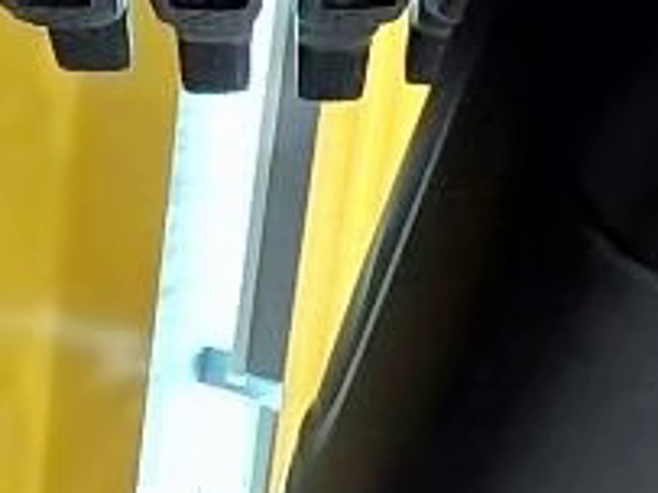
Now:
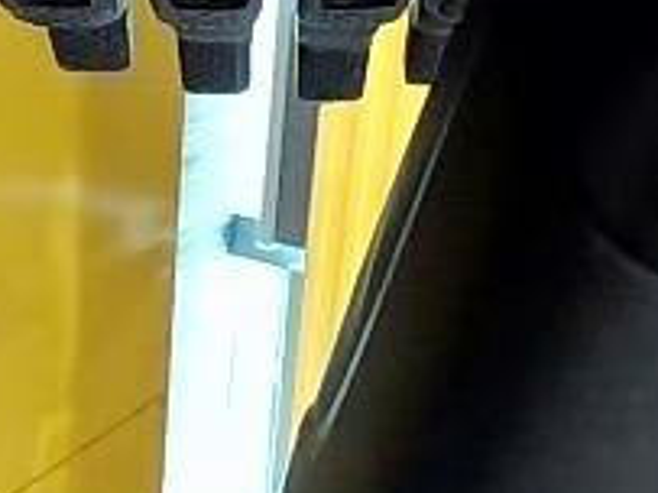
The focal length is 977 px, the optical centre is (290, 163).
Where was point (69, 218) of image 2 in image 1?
[43, 350]
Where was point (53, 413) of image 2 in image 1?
out of view
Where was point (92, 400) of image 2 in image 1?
out of view
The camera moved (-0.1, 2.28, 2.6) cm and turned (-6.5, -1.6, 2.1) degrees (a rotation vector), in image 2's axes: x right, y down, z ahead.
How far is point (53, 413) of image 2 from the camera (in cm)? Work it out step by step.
In image 1: out of view, so can't triangulate
Depth: about 75.1 cm
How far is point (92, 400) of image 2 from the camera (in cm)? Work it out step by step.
In image 1: out of view, so can't triangulate
Depth: about 79.2 cm
